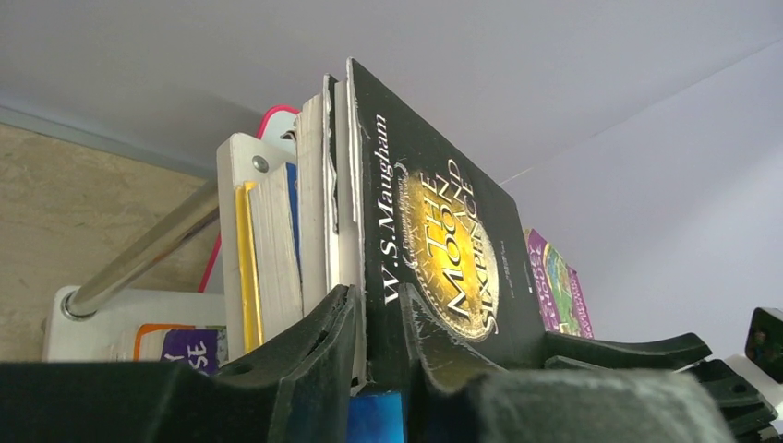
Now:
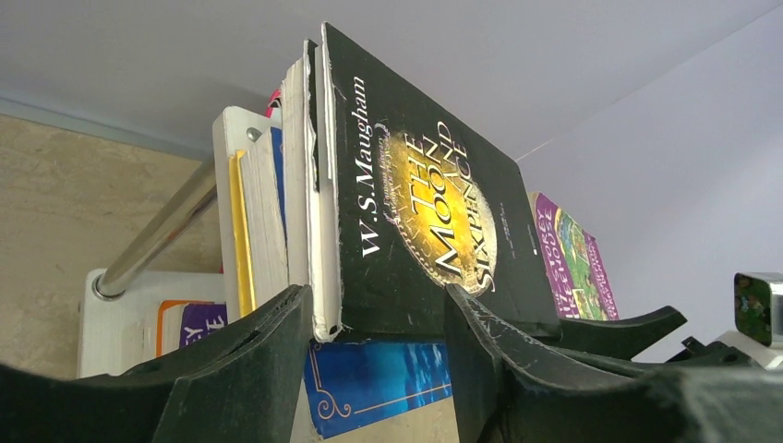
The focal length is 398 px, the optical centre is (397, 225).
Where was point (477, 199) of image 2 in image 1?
[482, 238]
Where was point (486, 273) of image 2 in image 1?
[490, 315]
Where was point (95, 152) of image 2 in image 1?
[71, 159]
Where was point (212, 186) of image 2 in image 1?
[210, 212]
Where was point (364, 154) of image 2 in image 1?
[386, 196]
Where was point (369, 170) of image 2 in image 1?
[390, 212]
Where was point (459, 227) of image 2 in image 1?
[467, 268]
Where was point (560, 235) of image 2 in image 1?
[547, 270]
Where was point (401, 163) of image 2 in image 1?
[417, 204]
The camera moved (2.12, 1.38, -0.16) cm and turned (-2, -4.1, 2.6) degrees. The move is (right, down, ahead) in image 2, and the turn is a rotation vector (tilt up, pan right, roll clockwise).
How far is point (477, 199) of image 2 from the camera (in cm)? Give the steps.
In image 1: (482, 238)
Lens distortion: small
With the camera's turn undone = (482, 238) rotated by (2, 4.1, -2.6) degrees = (512, 220)
Disparity in x = 512 - 477 = 35 px
Pixels from centre = 512 - 397 = 115 px
Depth = (focal length · move right - pixels from centre · move ahead) / disparity = (398 · 2.12 - 115 · (-0.16)) / 35 = (843.76 - (-18.4)) / 35 = 862.16 / 35 = 24.6 cm
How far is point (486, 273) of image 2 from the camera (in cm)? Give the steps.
In image 1: (490, 315)
Lens distortion: small
With the camera's turn undone = (490, 315) rotated by (2, 4.1, -2.6) degrees = (524, 297)
Disparity in x = 524 - 486 = 38 px
Pixels from centre = 524 - 397 = 127 px
Depth = (focal length · move right - pixels from centre · move ahead) / disparity = (398 · 2.12 - 127 · (-0.16)) / 38 = (843.76 - (-20.32)) / 38 = 864.08 / 38 = 22.7 cm
